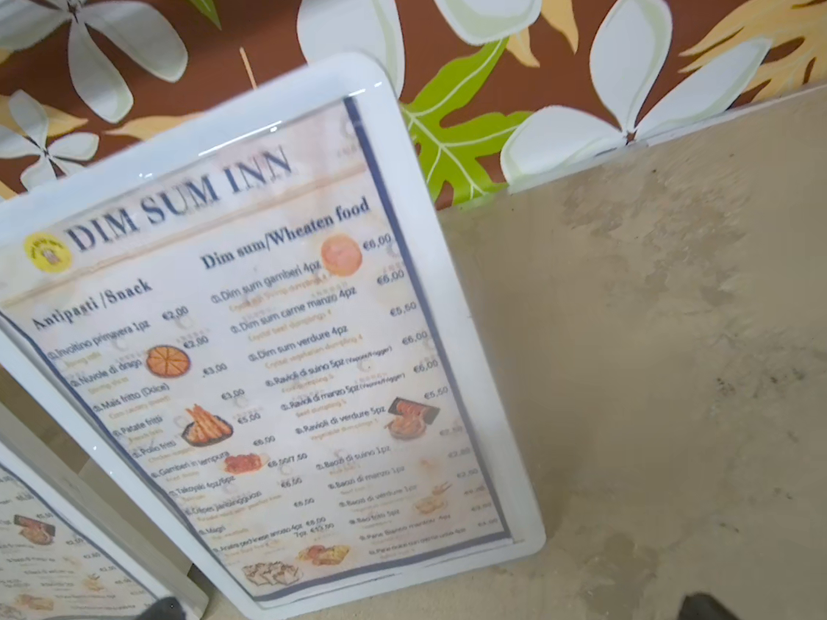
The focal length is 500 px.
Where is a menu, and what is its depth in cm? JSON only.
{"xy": [220, 312], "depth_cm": 17.7}
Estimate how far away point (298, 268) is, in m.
0.17
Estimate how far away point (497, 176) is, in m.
0.47
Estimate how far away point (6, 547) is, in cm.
25.7
